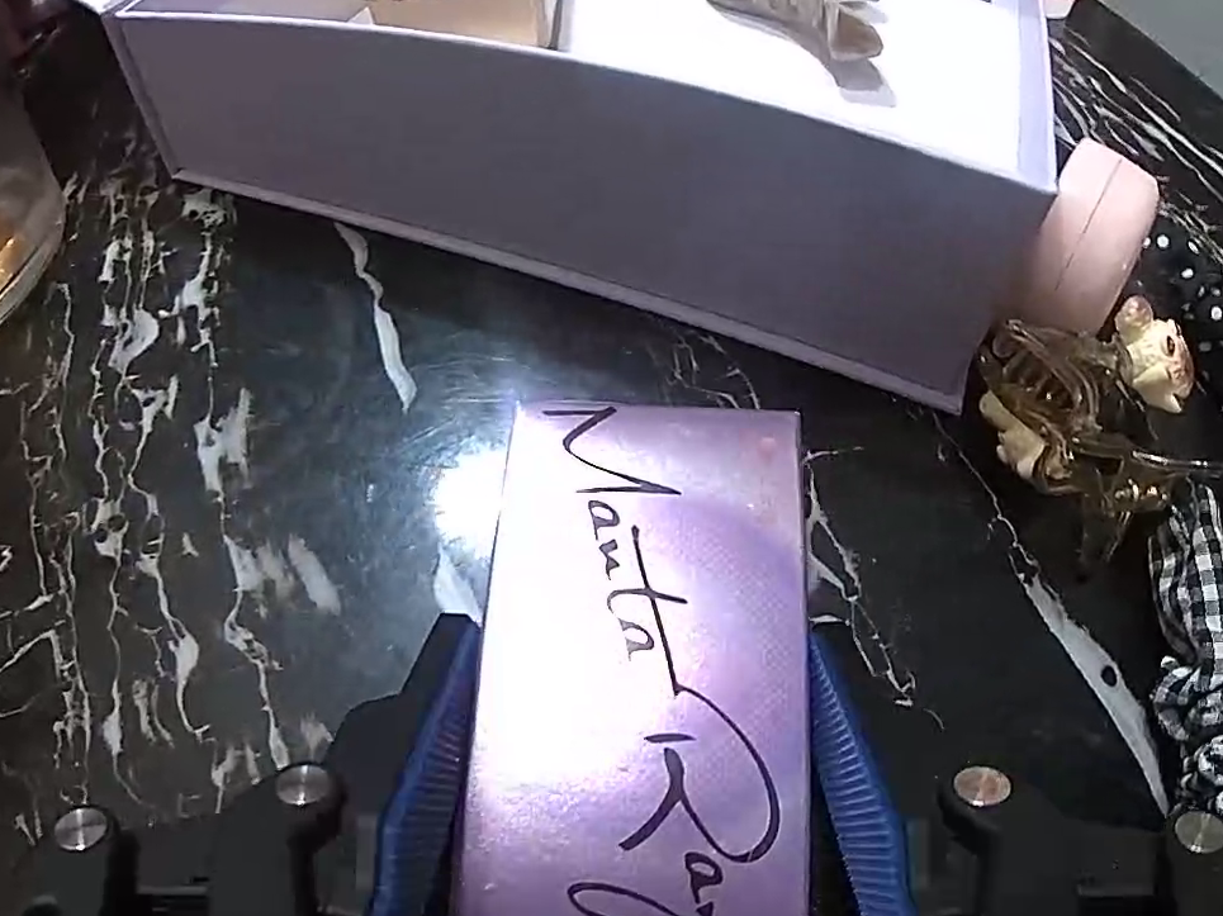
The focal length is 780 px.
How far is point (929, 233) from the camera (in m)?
0.122
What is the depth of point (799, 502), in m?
0.123
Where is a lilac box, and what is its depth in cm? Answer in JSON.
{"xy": [634, 808], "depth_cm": 9.8}
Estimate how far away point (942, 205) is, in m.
0.117
